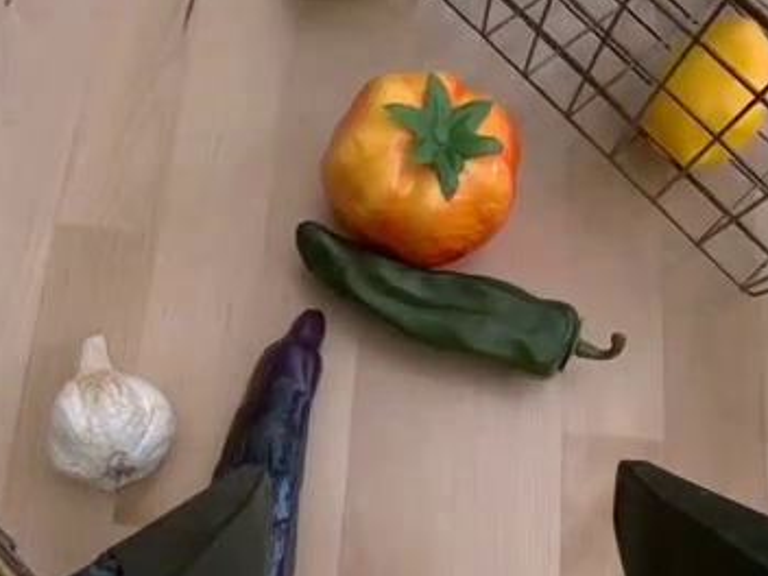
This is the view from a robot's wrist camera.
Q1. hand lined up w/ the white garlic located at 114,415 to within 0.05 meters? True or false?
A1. False

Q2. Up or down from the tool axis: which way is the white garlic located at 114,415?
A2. Down

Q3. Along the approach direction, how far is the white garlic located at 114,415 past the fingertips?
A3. 14.3 centimeters

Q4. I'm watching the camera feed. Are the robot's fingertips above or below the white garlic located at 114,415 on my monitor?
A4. Below

